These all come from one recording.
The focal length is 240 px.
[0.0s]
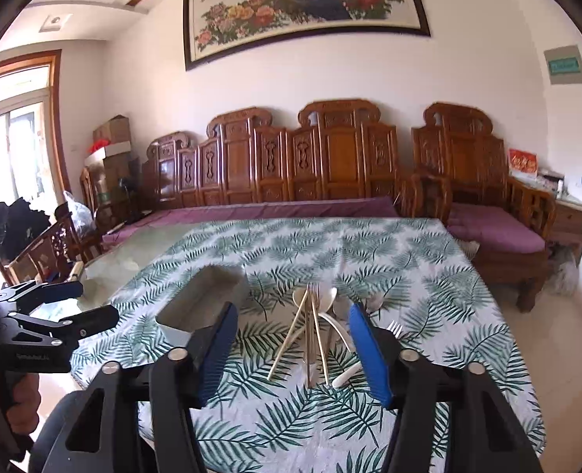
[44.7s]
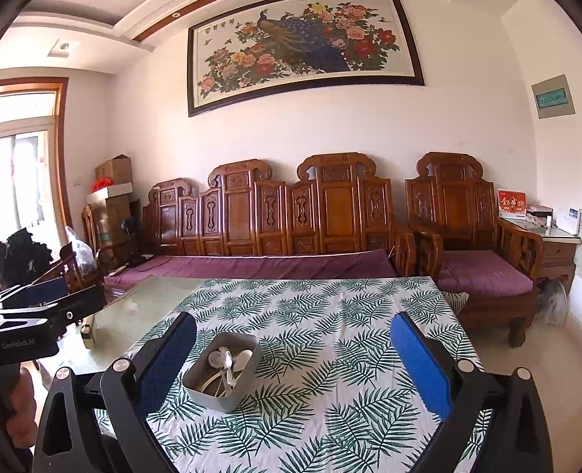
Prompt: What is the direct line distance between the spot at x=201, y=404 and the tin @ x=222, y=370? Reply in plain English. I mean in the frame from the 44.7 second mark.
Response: It's about 98 mm.

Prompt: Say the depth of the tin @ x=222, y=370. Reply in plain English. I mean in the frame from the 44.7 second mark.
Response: That's 464 mm.

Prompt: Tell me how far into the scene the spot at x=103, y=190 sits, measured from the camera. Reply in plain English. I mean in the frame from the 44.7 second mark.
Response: The camera is 1619 mm from the spot at x=103, y=190.

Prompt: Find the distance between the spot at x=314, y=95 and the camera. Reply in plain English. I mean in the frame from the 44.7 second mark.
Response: Roughly 1456 mm.

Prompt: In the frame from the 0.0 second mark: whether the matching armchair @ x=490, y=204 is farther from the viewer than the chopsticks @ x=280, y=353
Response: yes

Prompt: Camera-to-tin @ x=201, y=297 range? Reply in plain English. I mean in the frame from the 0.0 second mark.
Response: Depth: 507 mm.

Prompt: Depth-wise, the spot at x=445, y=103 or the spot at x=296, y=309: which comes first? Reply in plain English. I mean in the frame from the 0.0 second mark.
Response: It's the spot at x=296, y=309.

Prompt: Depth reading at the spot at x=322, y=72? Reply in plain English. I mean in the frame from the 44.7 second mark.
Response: 1381 mm.

